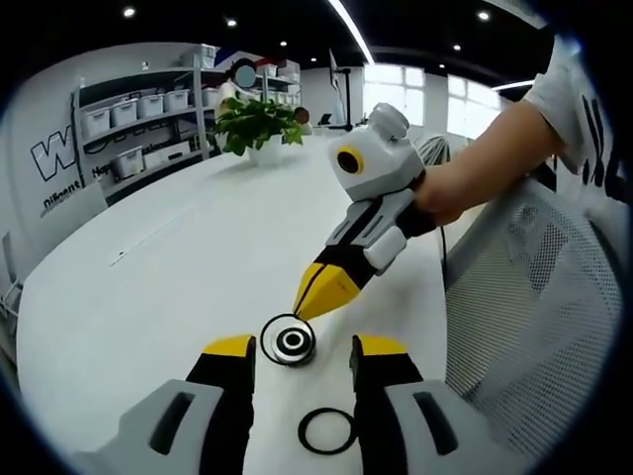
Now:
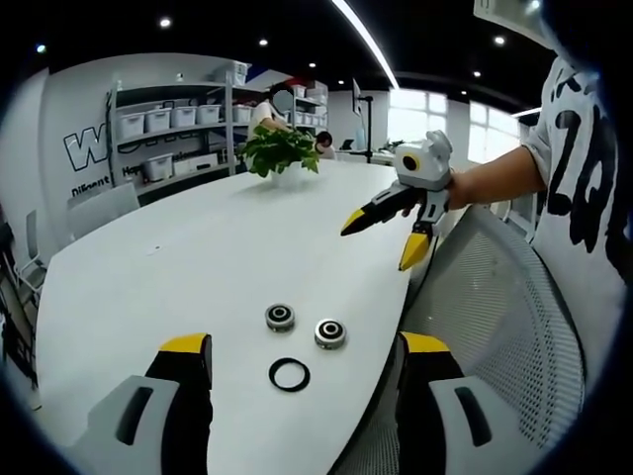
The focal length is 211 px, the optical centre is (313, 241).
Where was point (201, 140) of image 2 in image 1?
[171, 129]
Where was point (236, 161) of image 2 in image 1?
[210, 147]
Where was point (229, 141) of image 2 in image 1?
[201, 126]
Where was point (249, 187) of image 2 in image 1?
[225, 168]
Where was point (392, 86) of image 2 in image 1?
[366, 61]
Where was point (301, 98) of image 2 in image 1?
[272, 77]
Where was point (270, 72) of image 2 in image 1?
[240, 54]
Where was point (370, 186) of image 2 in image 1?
hidden
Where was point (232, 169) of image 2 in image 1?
[206, 155]
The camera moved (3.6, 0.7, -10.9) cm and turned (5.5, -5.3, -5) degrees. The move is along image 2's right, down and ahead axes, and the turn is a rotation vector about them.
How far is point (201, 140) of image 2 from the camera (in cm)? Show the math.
Match in image 1: (171, 129)
Lens distortion: too large to triangulate
Depth ≈ 231.1 cm
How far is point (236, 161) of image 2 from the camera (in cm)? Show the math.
Match in image 1: (210, 147)
Lens distortion: too large to triangulate
Depth ≈ 244.2 cm
